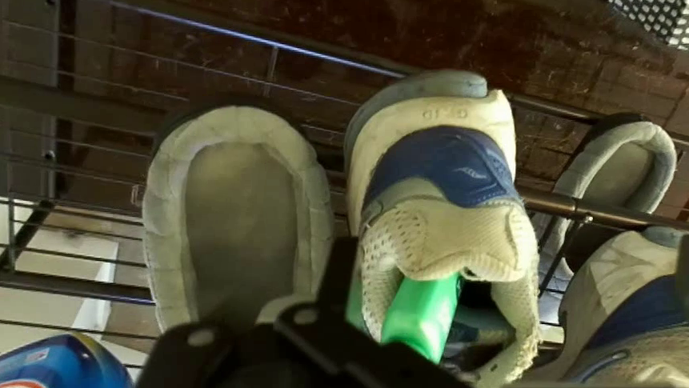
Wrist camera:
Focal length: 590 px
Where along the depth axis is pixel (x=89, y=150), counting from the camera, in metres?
0.665 m
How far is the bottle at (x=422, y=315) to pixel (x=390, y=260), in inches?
1.1 in
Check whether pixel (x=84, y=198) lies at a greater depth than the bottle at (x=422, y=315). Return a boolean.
true
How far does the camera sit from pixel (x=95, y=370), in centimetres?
36.7 cm
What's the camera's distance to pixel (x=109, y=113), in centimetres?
30.0 cm
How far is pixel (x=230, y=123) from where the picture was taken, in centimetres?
26.4 cm
